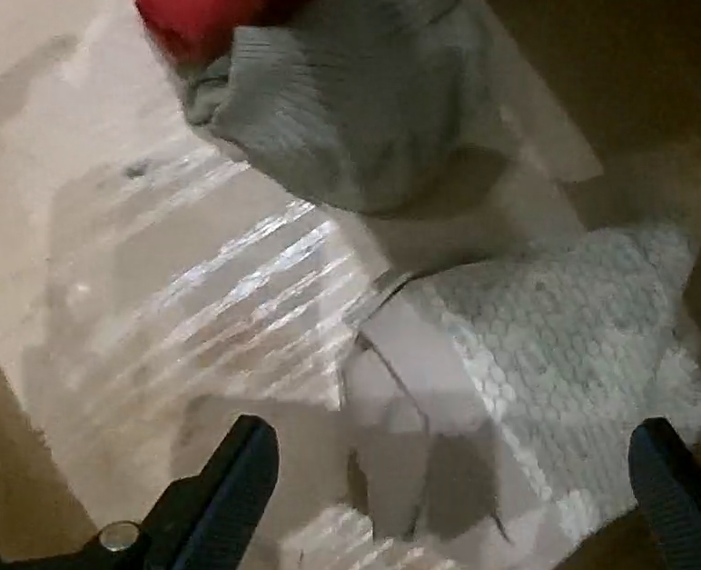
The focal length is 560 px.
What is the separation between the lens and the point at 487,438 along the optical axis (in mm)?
148

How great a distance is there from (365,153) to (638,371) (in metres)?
0.106

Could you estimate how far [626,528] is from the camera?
176 mm

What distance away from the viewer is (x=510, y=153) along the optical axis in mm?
196

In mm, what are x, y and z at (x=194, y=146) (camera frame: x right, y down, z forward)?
(-56, -47, 187)

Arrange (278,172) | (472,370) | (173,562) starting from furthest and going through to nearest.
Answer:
(278,172) → (472,370) → (173,562)

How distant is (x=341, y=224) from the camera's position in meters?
0.187

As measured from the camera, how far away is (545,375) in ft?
0.480

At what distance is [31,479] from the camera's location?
157mm

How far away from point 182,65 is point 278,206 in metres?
0.063

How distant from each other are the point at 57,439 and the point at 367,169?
0.457 feet

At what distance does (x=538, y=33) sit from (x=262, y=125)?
0.123 meters

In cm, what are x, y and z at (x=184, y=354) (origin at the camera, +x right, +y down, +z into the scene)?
(-5.5, 2.3, 17.7)

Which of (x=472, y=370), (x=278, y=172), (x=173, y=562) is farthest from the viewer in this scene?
(x=278, y=172)

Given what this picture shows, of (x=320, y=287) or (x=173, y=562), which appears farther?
(x=320, y=287)

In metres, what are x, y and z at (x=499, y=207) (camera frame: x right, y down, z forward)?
(0.053, -0.028, 0.193)

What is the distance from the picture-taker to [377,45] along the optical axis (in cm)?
16.1

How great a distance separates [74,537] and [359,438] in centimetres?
10.3

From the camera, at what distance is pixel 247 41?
0.489ft

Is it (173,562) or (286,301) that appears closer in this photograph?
(173,562)

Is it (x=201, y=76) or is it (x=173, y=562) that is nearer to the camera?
(x=173, y=562)

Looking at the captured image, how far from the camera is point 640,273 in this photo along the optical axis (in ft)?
0.493

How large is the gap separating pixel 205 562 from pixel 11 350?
5.20 inches
